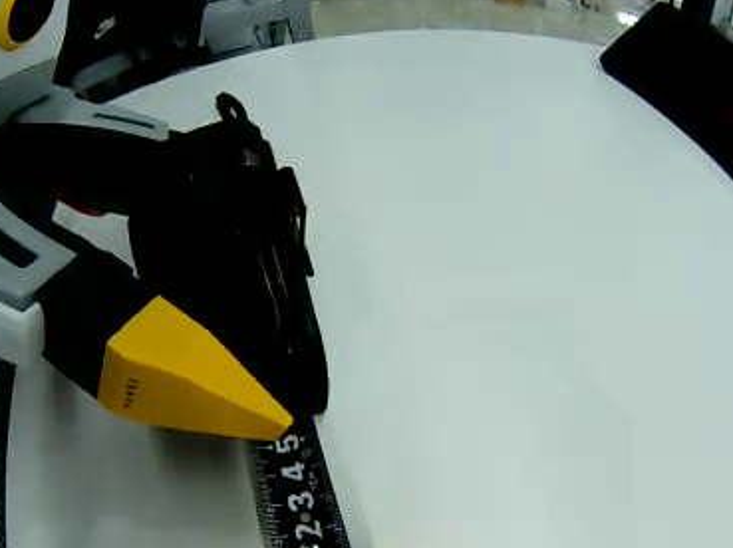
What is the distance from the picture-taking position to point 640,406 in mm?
148

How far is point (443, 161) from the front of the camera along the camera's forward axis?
0.244 m

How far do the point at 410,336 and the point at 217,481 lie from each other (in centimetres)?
9.3

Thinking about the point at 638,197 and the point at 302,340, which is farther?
the point at 638,197

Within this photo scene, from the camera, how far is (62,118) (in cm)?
12.4

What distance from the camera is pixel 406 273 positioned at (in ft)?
0.620

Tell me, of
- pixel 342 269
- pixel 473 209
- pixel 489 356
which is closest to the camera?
pixel 489 356

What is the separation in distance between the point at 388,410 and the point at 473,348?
4.4cm

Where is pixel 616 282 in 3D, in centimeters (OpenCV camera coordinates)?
(12.9, -0.1, 19.0)

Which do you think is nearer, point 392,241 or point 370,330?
point 370,330

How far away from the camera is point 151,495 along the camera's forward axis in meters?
0.124

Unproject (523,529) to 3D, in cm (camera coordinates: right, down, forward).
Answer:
(5.7, 8.4, 11.9)

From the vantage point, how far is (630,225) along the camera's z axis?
8.64 inches

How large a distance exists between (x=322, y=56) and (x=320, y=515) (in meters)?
0.392

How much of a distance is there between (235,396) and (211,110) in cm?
29.2

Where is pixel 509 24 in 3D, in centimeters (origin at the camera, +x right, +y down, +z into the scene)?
(111.0, -194.8, 268.3)

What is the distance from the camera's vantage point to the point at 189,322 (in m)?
0.106

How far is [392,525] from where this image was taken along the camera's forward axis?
0.395ft

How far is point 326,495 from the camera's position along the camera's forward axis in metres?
0.104

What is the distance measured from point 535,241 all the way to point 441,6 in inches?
128.18

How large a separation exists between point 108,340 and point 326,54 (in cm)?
37.1

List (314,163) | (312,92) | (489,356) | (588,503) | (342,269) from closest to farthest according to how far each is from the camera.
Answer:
(588,503)
(489,356)
(342,269)
(314,163)
(312,92)

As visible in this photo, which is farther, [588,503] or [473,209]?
[473,209]
